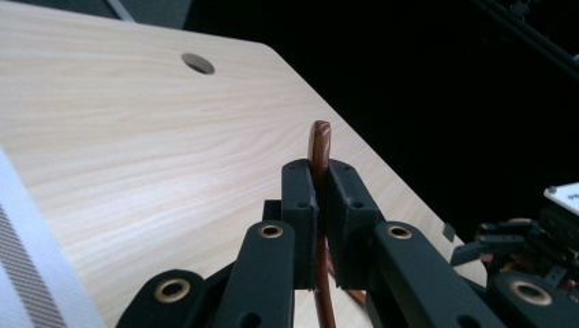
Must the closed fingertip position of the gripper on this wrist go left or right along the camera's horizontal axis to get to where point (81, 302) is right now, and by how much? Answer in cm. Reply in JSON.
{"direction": "left", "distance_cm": 13.1}

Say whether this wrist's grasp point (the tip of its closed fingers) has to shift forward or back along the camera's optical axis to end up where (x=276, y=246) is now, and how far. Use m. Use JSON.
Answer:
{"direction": "back", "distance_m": 0.048}

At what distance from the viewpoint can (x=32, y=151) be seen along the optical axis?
8.48 inches

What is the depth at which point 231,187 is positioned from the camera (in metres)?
0.301

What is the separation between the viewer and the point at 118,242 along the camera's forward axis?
20.6 centimetres

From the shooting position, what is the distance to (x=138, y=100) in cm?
31.1

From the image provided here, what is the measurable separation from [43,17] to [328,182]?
0.391 m

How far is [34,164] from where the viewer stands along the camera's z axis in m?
0.210

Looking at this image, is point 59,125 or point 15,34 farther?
point 15,34

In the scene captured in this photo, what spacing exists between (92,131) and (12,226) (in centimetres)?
10.0

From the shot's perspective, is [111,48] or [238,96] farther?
[238,96]

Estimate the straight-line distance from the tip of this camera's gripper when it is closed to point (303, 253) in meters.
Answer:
0.038

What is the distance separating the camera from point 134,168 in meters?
0.253

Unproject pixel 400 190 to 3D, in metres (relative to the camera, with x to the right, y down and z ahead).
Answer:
(0.193, 0.046, 0.514)

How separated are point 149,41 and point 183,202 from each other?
10.39 inches

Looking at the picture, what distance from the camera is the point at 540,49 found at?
902 millimetres

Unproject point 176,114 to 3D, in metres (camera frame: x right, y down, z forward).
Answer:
(-0.126, -0.056, 0.331)

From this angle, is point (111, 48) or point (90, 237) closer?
point (90, 237)

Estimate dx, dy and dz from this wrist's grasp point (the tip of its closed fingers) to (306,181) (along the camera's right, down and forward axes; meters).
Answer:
(-0.004, -0.002, -0.019)

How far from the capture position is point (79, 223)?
0.658 ft

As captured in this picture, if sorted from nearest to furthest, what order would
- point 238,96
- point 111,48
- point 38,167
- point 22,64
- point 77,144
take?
point 38,167 < point 77,144 < point 22,64 < point 111,48 < point 238,96

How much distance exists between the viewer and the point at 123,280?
0.192m

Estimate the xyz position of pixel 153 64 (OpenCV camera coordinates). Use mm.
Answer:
(-170, -124, 369)

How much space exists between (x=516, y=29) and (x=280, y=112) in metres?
0.936

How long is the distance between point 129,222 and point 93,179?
4.5cm

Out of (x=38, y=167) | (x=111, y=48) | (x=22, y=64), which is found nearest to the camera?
(x=38, y=167)

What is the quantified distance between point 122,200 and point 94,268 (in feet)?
0.185
